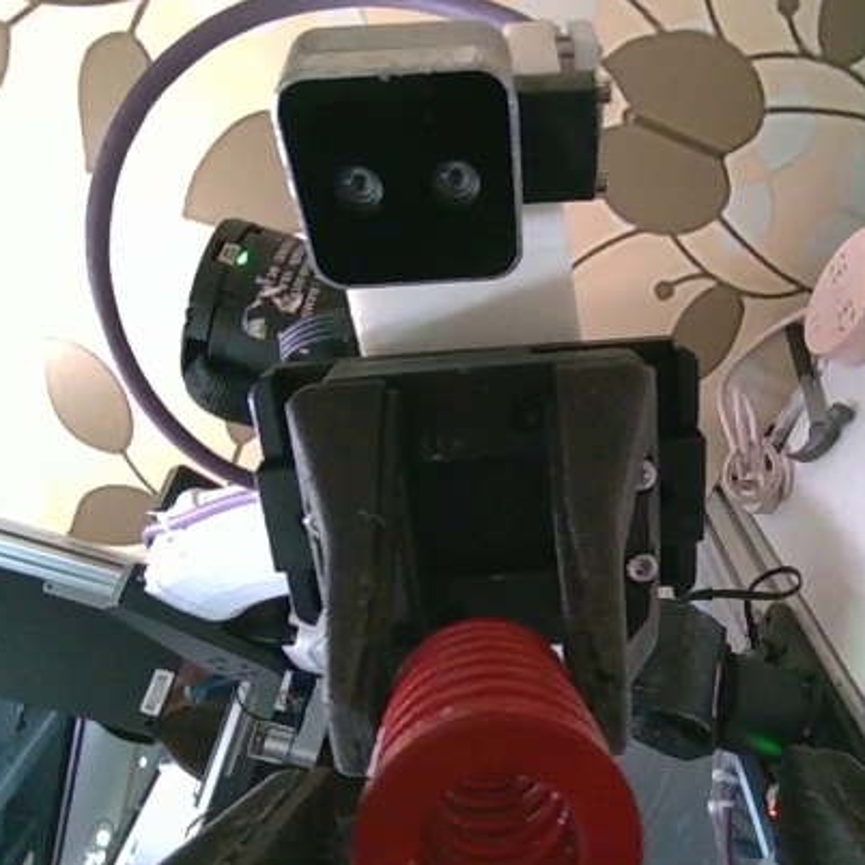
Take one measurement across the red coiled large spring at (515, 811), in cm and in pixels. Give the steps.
Actual size ≈ 2.8 cm
Endpoints: (371, 772), (639, 846)
Size in the image = √((639 − 371)² + (846 − 772)²) = 278 px
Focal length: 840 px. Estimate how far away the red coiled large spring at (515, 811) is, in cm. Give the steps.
Distance = focal length × actual size ÷ size in the image = 840 × 2.8 ÷ 278 = 8.5 cm
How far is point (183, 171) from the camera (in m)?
0.661
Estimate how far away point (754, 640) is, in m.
0.621
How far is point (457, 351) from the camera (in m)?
0.188
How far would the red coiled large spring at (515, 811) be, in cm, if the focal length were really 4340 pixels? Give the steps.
Distance = focal length × actual size ÷ size in the image = 4340 × 2.8 ÷ 278 = 43.7 cm
